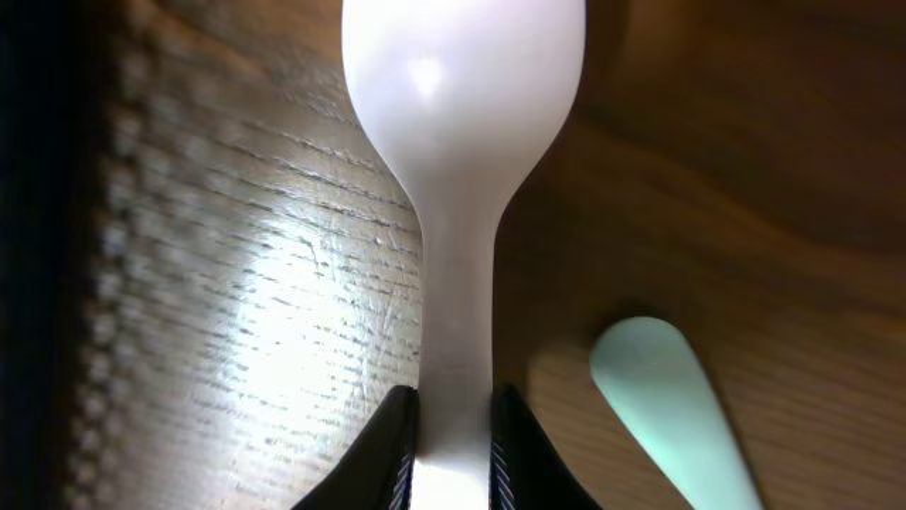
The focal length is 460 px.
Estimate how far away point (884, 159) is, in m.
0.095
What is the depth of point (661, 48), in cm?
8.8
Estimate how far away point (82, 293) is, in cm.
10.8
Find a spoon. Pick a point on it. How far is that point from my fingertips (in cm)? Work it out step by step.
Where the fingertips would meet: at (447, 421), depth ≈ 9.5 cm
Spoon: at (649, 377), depth ≈ 11.0 cm
Forward = object depth - fingertip depth = 11.0 - 9.5 = 1.5 cm
Right of the fingertips ≈ 4.8 cm
Down from the fingertips ≈ -0.5 cm
Distance = sqrt(forward^2 + right^2 + down^2) = sqrt(1.5^2 + 4.8^2 + (-0.5)^2) = 5.1 cm
